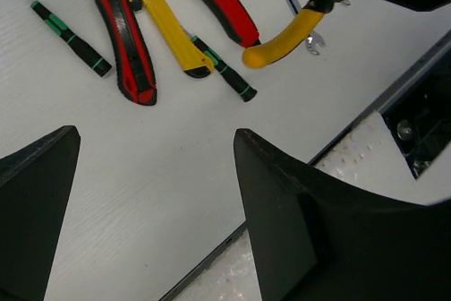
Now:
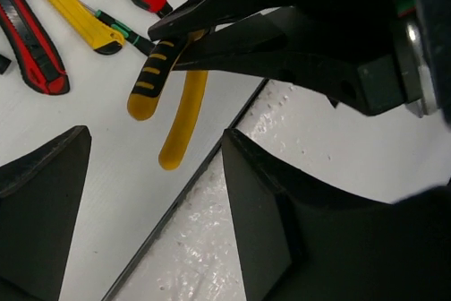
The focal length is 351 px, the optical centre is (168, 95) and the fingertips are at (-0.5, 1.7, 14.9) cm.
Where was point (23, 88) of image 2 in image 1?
[116, 93]
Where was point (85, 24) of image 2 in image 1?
[181, 46]
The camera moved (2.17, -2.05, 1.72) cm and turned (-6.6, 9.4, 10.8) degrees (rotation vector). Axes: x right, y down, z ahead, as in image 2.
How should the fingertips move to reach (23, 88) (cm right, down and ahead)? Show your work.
Same point in image 1: (116, 93)
Lens distortion: small
Corrected for the turn = (116, 93) rotated by (6.6, -9.4, -10.8) degrees = (52, 67)
Parallax in x = 52 - 23 = 29 px
Pixels from centre = 52 - 168 = -116 px
Depth = (focal length · move right - pixels from centre · move ahead) / parallax = (351 · 2.17 - (-116) · 1.72) / 29 = (761.67 - (-199.52)) / 29 = 961.19 / 29 = 33.1 cm
Right of the camera = (x - centre x) · depth / focal length = (23 - 168) · 33.1 / 351 = -13.7 cm
Down from the camera = (y - centre y) · depth / focal length = (88 - 95) · 33.1 / 351 = -0.7 cm
Offset = (right, down, depth) - fingertips = (-13.7, -0.7, 33.1) - (-0.5, 1.7, 14.9) = (-13.2, -2.4, 18.2) cm
Is that point where the fingertips would close? no
